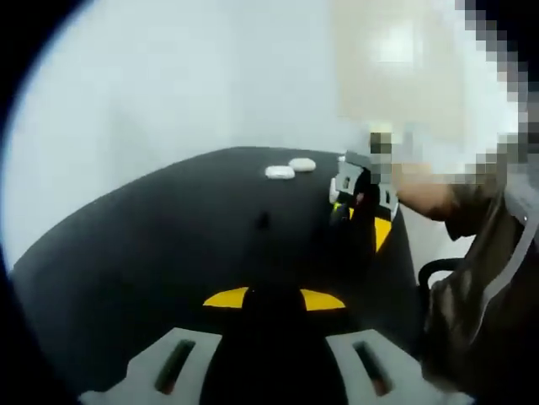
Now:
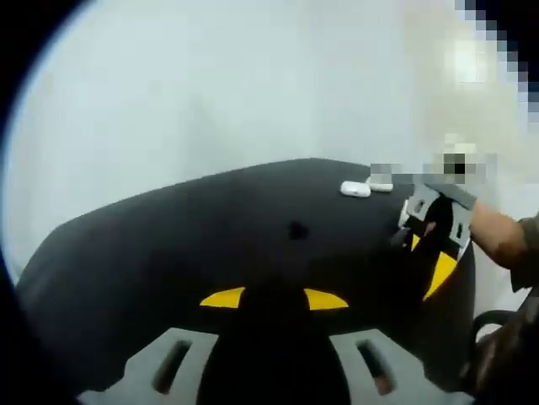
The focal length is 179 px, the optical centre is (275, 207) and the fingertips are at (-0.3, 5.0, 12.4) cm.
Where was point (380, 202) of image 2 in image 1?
[307, 182]
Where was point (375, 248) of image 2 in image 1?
[317, 225]
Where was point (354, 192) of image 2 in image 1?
[279, 175]
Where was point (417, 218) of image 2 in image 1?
[347, 193]
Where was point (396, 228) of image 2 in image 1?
[330, 204]
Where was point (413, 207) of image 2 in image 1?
[341, 183]
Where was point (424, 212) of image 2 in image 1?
[352, 187]
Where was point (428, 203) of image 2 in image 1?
[354, 179]
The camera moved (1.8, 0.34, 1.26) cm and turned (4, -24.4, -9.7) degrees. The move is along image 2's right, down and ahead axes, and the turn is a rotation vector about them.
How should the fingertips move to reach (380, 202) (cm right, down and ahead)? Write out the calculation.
In image 1: (307, 182)
Lens distortion: too large to triangulate
Depth ≈ 28.6 cm
Right of the camera ≈ 19.1 cm
Down from the camera ≈ -1.0 cm
From the fingertips = (right, down, depth) - fingertips = (19.1, -1.0, 28.6) - (-0.3, 5.0, 12.4) = (19.4, -6.0, 16.2) cm
Would closing now pinch that exact spot? no
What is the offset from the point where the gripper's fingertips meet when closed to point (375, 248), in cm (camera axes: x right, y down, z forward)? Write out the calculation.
In image 1: (317, 225)
Lens distortion: too large to triangulate
Depth ≈ 16.9 cm
Right of the camera ≈ 10.8 cm
Down from the camera ≈ 4.4 cm
From the fingertips = (right, down, depth) - fingertips = (10.8, 4.4, 16.9) - (-0.3, 5.0, 12.4) = (11.1, -0.6, 4.5) cm
Would closing now pinch that exact spot? no
